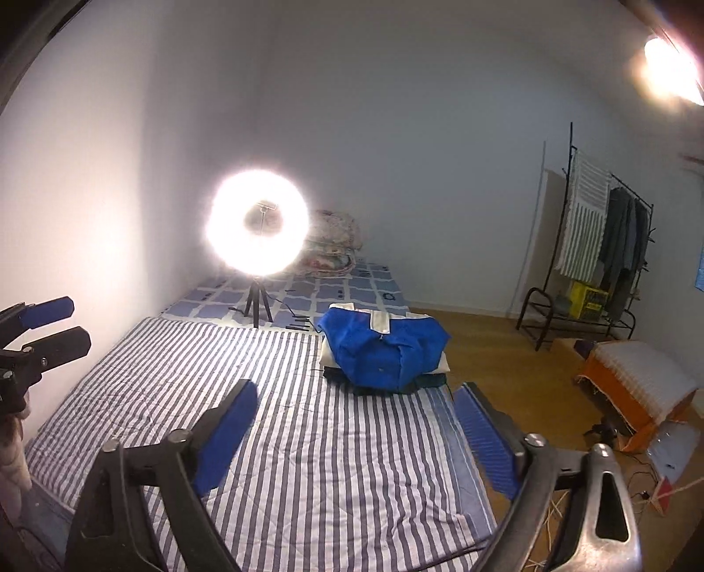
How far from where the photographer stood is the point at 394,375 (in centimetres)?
57.6

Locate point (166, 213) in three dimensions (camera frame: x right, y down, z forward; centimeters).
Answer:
(-69.9, -34.5, 81.6)

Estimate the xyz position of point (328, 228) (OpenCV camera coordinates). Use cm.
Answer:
(-10.9, -35.8, 124.4)

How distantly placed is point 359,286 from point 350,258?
0.150m

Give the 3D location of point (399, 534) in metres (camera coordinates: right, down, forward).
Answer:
(0.071, 0.341, 0.293)

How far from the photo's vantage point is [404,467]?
422 millimetres

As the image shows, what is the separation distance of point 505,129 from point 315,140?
1.398m

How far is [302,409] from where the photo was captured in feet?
1.745

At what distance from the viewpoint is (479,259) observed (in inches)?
73.87

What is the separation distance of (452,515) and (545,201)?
2.264m

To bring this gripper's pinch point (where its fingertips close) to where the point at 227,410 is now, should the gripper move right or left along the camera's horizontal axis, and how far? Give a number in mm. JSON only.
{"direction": "left", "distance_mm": 49}

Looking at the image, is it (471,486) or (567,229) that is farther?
(567,229)

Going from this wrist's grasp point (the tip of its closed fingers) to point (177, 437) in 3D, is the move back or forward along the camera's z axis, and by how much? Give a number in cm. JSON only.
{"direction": "back", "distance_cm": 5.9}

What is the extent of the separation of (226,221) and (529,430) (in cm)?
135.6

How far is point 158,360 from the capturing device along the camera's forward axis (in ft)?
1.899

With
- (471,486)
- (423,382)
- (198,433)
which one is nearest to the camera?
(198,433)

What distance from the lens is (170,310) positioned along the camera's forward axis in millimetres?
861

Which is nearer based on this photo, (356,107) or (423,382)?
(423,382)

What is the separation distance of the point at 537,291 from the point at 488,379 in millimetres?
960

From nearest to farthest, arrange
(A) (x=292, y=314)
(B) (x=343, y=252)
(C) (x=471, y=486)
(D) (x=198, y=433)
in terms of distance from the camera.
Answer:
1. (D) (x=198, y=433)
2. (C) (x=471, y=486)
3. (A) (x=292, y=314)
4. (B) (x=343, y=252)

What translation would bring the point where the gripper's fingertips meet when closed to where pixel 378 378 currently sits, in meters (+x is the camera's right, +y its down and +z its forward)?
(0.057, 0.121, 0.439)

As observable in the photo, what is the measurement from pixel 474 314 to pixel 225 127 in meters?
2.129

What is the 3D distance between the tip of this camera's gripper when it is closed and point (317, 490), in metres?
0.354

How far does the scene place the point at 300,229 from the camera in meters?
0.723

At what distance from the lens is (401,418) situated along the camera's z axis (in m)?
0.537

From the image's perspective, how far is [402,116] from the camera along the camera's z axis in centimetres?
148.9

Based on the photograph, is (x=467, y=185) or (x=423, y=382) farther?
(x=467, y=185)
